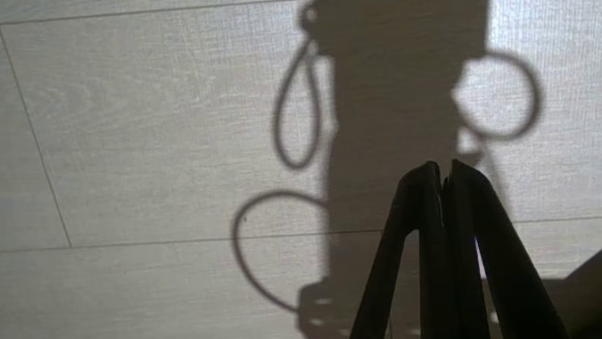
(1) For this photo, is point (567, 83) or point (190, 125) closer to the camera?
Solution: point (567, 83)
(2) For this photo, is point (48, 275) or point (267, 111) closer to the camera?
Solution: point (267, 111)
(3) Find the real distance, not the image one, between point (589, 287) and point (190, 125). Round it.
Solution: roughly 37 cm
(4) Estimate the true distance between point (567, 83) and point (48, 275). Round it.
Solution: roughly 49 cm
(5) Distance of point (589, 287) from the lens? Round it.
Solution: roughly 49 cm
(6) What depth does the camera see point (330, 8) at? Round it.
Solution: roughly 45 cm
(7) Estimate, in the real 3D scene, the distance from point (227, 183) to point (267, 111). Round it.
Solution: roughly 7 cm
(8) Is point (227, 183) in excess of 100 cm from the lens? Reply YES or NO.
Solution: NO
